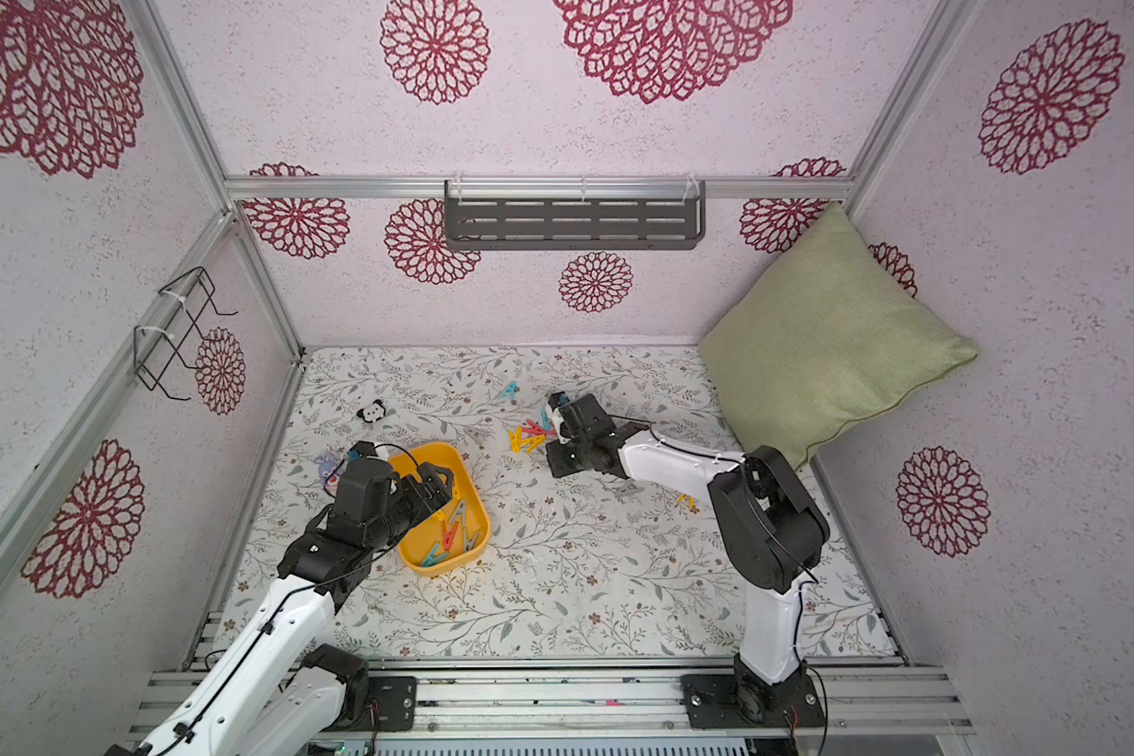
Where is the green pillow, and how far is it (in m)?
(830, 336), 0.865 m
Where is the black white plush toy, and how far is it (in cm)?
(370, 413), 109.0 cm
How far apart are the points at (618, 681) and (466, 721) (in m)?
0.242
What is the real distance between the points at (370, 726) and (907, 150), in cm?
127.6
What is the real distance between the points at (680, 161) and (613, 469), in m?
0.607
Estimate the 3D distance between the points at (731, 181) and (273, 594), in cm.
100.9
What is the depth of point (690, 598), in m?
0.861
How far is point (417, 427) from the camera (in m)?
1.094
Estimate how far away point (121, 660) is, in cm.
72.5
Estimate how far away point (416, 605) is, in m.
0.853
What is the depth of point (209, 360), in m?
0.938
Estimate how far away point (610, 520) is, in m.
0.956
